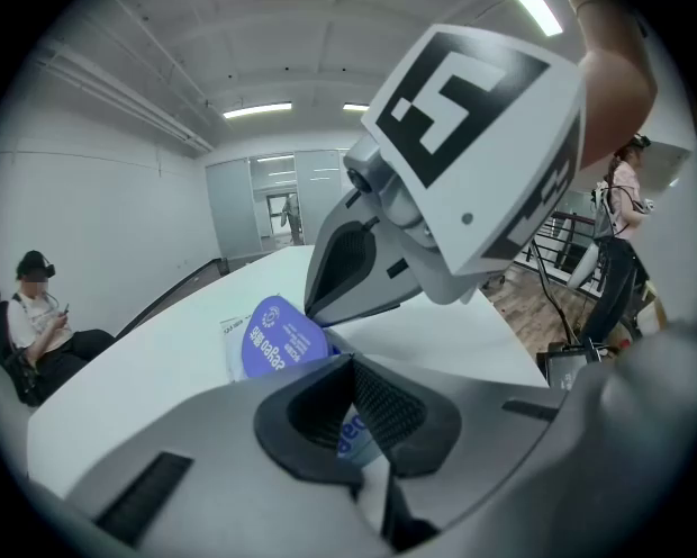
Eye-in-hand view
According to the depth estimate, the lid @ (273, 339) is 0.14 m from the camera.
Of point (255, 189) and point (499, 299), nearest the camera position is point (499, 299).
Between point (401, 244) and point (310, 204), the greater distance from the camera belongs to point (310, 204).
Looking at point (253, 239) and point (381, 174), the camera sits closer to point (381, 174).
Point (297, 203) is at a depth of 3.90 m.
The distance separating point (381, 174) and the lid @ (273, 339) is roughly 0.15 m.
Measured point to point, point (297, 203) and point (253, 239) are 1.41 m apart.
